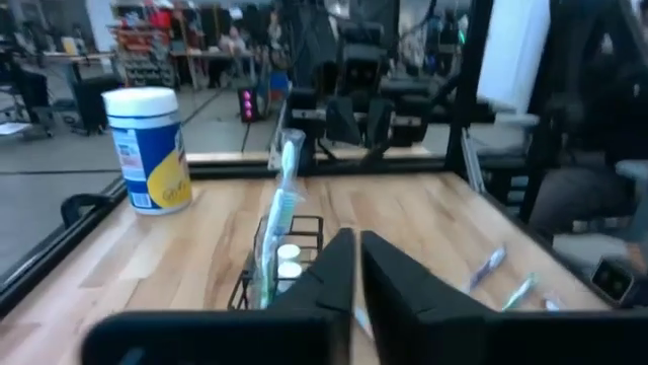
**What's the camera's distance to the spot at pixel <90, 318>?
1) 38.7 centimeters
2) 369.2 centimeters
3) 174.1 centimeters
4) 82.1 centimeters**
1) 38.7 centimeters

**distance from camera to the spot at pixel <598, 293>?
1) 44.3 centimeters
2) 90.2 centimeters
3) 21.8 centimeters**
1) 44.3 centimeters

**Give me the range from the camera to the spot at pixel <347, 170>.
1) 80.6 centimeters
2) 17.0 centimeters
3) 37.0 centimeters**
1) 80.6 centimeters

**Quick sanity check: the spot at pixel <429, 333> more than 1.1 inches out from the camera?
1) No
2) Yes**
2) Yes

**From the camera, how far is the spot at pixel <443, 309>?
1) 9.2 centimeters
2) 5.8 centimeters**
2) 5.8 centimeters

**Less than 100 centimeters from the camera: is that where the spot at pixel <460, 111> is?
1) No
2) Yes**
2) Yes

